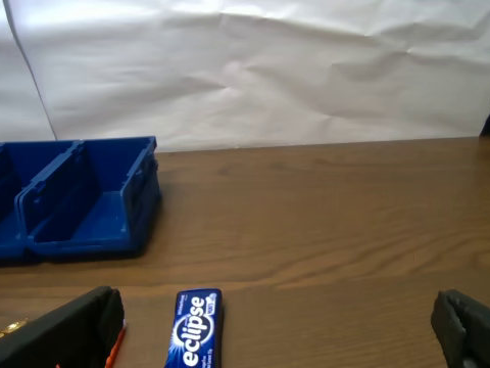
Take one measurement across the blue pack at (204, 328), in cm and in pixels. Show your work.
Physical span ≈ 3.8 cm
Edges: (173, 327), (222, 329)
Apparent span = √((222 − 173)² + (329 − 327)²) = 49 px
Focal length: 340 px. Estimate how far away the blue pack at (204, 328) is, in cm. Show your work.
Depth = focal length × physical span ÷ apparent span = 340 × 3.8 ÷ 49 = 26.4 cm
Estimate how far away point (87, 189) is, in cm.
43.7
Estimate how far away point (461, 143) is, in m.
0.658
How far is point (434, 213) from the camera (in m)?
0.444
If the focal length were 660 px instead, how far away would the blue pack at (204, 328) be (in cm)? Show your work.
Depth = focal length × physical span ÷ apparent span = 660 × 3.8 ÷ 49 = 51.2 cm
